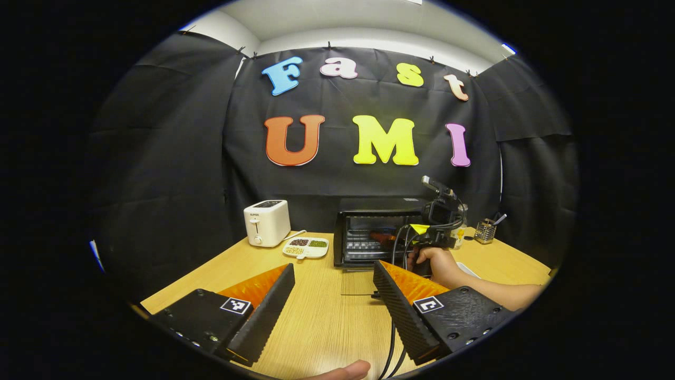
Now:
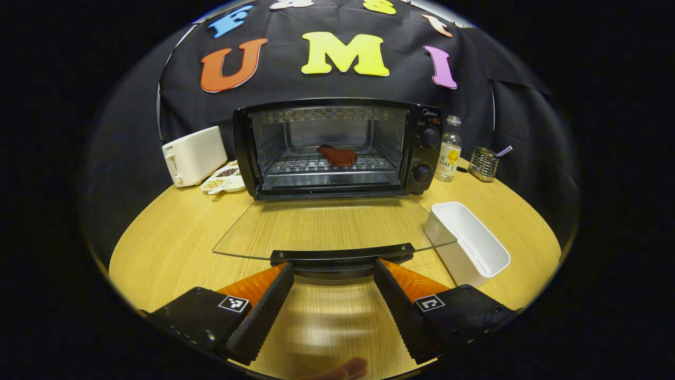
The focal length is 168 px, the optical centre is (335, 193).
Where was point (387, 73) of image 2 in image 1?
[417, 161]
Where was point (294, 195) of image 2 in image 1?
[366, 264]
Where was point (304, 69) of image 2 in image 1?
[355, 159]
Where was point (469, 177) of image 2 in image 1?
[473, 242]
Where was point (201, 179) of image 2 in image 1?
[277, 243]
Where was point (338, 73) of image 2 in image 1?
[381, 163]
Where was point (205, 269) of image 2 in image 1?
[313, 307]
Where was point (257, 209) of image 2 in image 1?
[339, 271]
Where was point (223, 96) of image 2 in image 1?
[288, 170]
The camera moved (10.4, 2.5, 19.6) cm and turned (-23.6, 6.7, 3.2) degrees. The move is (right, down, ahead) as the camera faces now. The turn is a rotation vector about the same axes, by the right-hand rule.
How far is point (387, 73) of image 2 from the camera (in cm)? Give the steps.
In image 1: (417, 161)
Lens distortion: too large to triangulate
Depth by eye: about 45.1 cm
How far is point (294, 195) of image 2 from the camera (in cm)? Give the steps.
In image 1: (366, 264)
Lens distortion: too large to triangulate
Depth by eye: about 26.8 cm
